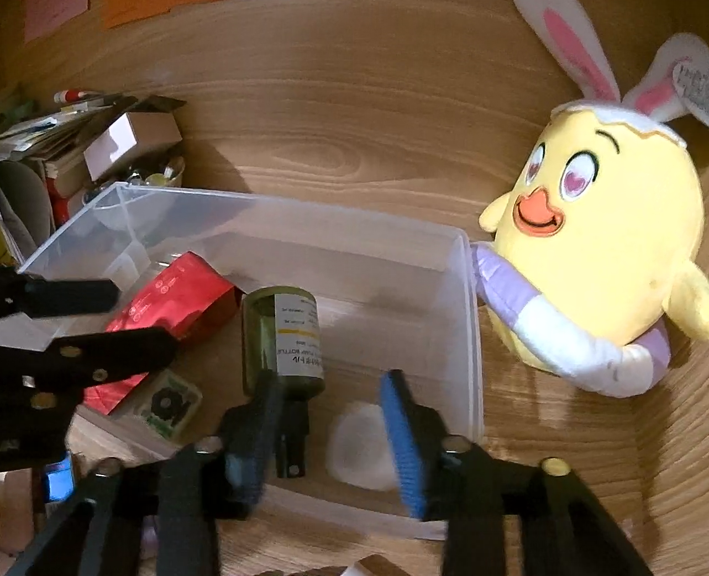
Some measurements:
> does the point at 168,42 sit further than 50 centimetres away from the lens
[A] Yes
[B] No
[B]
